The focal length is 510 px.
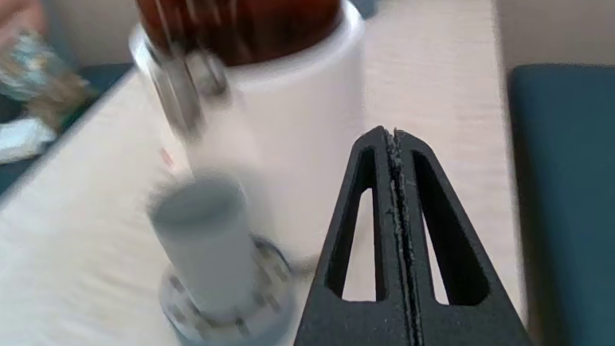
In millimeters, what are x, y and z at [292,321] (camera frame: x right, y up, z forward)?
(-13, -139, 484)

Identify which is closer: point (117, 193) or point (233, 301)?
point (233, 301)

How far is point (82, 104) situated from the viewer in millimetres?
1486

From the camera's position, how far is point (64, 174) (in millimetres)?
743

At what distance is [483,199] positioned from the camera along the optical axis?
601 mm

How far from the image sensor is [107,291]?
564 millimetres

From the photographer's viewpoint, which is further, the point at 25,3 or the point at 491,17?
the point at 25,3

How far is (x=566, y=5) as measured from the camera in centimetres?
133.0

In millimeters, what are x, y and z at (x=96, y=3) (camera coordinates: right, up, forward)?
(-658, 531, 1647)

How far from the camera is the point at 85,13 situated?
167.9cm

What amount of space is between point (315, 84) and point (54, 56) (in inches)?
49.46

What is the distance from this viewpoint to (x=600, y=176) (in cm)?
104.6

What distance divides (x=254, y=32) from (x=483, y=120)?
43.7 cm

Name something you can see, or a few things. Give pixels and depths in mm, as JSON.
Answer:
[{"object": "tap", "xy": [182, 86], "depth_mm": 370}, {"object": "cup", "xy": [204, 245], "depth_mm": 393}]

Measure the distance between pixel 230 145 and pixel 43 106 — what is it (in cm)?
116.0

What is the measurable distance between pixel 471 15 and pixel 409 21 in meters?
0.123

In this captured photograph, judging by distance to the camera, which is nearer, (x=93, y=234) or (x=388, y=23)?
(x=93, y=234)

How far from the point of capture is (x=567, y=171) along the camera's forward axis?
107.3 cm
